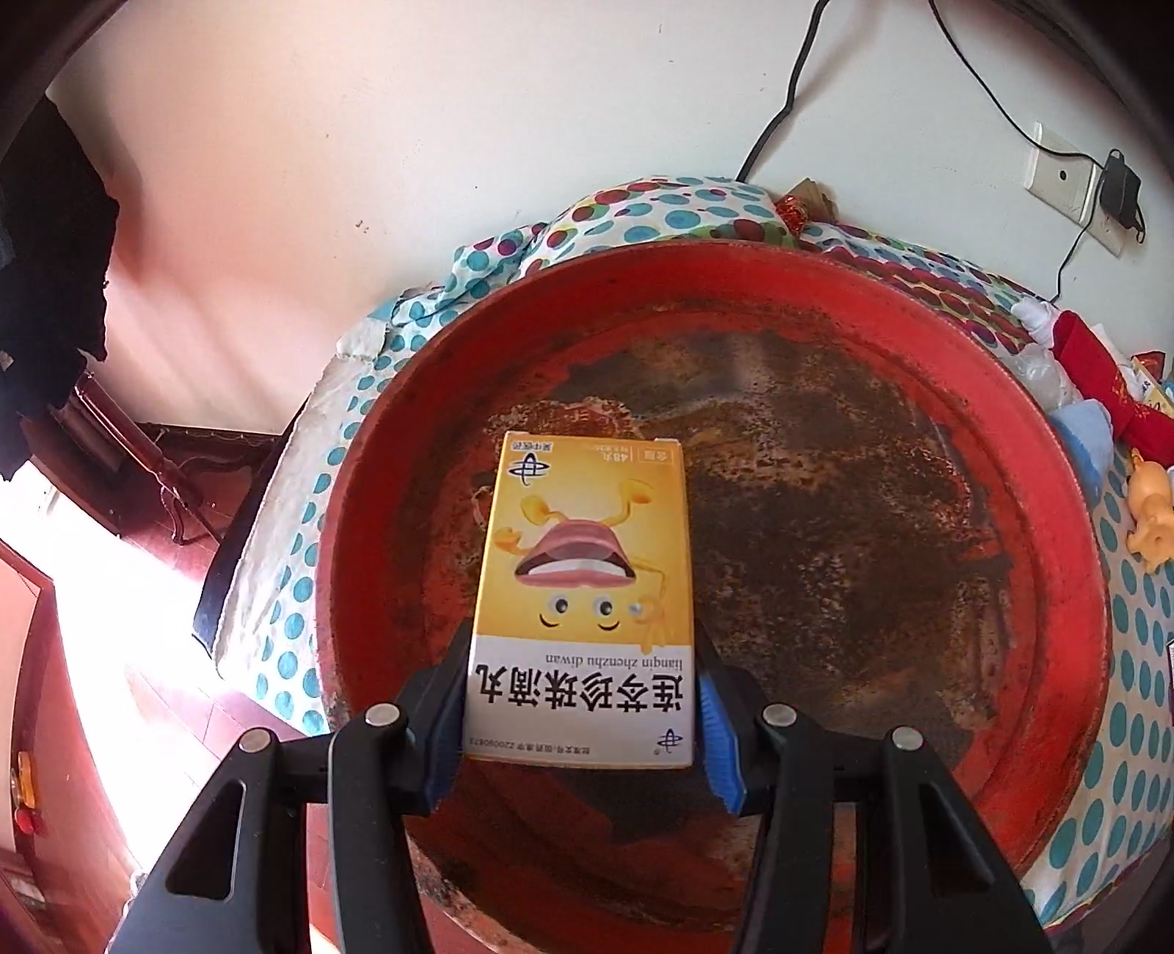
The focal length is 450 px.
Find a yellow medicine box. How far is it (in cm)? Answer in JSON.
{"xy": [580, 660], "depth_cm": 9.3}
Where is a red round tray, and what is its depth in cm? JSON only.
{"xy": [894, 551], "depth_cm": 14.7}
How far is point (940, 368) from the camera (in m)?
0.181
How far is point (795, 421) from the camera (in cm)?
18.5
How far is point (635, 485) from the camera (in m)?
0.114
